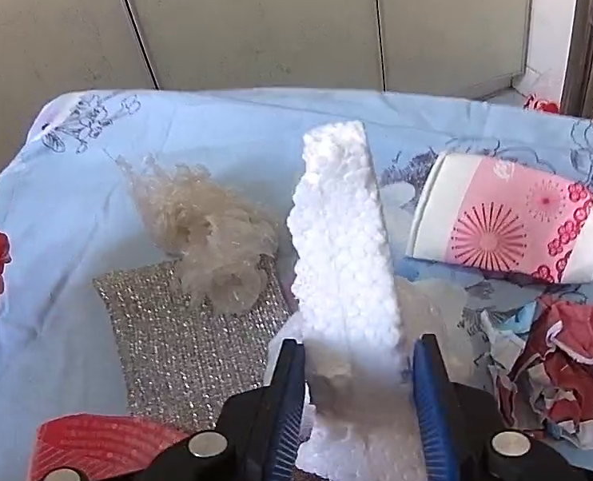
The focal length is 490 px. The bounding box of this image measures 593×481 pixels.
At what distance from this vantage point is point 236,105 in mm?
309

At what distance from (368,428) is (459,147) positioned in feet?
0.551

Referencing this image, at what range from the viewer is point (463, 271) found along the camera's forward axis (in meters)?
0.212

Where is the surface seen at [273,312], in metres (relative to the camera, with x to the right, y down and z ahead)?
(-0.010, 0.030, 0.206)

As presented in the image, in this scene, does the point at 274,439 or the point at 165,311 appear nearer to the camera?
the point at 274,439

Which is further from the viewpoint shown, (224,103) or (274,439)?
(224,103)

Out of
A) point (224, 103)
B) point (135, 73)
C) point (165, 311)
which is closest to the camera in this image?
point (165, 311)

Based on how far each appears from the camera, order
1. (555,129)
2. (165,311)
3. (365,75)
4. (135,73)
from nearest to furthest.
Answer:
(165,311), (555,129), (135,73), (365,75)

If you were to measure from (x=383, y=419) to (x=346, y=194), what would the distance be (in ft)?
0.198

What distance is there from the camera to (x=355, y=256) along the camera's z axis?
13.0 cm

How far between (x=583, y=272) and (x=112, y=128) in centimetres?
31.2

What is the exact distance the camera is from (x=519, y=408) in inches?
5.89

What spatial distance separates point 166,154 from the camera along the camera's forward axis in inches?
12.10

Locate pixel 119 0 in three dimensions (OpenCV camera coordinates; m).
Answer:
(-0.265, -0.339, 0.617)

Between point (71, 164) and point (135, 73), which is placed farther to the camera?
point (135, 73)

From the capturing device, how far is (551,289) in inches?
7.72

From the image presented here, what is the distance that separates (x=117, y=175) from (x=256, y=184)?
0.101 meters

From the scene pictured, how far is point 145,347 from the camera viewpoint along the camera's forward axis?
0.206 metres

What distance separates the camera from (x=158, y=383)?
19.6 cm

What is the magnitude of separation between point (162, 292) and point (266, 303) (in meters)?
0.050

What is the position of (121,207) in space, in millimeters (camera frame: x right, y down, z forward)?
(-107, -19, 285)

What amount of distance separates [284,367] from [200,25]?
2.295 feet

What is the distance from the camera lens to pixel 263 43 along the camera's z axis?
29.68 inches
